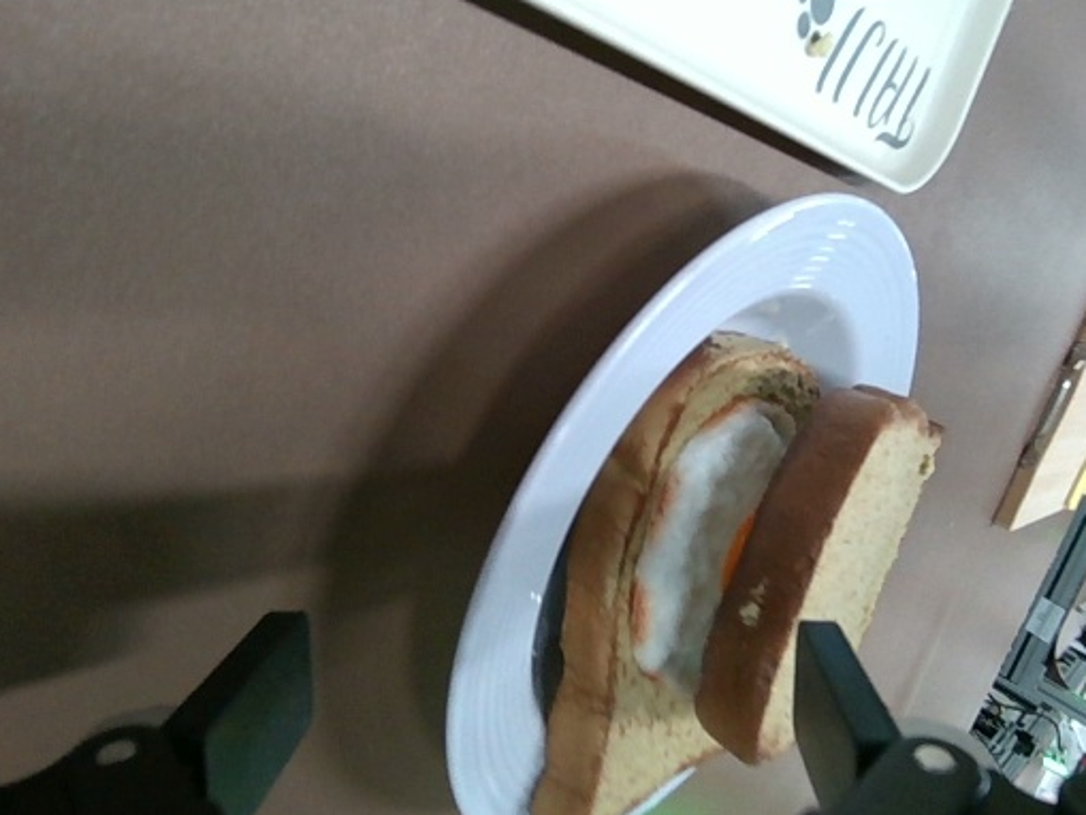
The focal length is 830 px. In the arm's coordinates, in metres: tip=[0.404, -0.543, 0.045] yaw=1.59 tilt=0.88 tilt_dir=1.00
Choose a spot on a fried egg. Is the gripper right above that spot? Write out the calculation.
Fried egg: pixel (711, 491)
Where the gripper would land: (488, 610)
Offset right in the image ~ 0.075 m
Offset up in the image ~ -0.011 m, ignoring height (the point only appears above the landing spot because of the viewpoint)
Image right, in the arm's axes = (cos(yaw), sin(yaw)) = (cos(1.59), sin(1.59)) = (-0.019, 1.000)
Image up, in the arm's axes = (-sin(yaw), cos(yaw)) = (-1.000, -0.019)
Move = offset right * image right + offset up * image up = 0.075 * (-0.019, 1.000) + (-0.011) * (-1.000, -0.019) = (0.010, 0.075) m
Target = tip + move = (0.404, -0.543) + (0.010, 0.075) = (0.414, -0.468) m
Length of the move = sqrt(0.010**2 + 0.075**2) = 0.076 m
Lined up (within 0.02 m)? 0.076 >= 0.02, so no
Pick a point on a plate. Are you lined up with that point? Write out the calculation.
Plate: pixel (816, 278)
Where the gripper would land: (488, 610)
Offset right in the image ~ 0.126 m
Offset up in the image ~ 0.035 m
Image right, in the arm's axes = (cos(yaw), sin(yaw)) = (cos(1.59), sin(1.59)) = (-0.019, 1.000)
Image up, in the arm's axes = (-sin(yaw), cos(yaw)) = (-1.000, -0.019)
Move = offset right * image right + offset up * image up = 0.126 * (-0.019, 1.000) + 0.035 * (-1.000, -0.019) = (-0.037, 0.125) m
Target = tip + move = (0.404, -0.543) + (-0.037, 0.125) = (0.367, -0.418) m
Length of the move = sqrt((-0.037)**2 + 0.125**2) = 0.130 m
Lined up (within 0.02 m)? 0.130 >= 0.02, so no
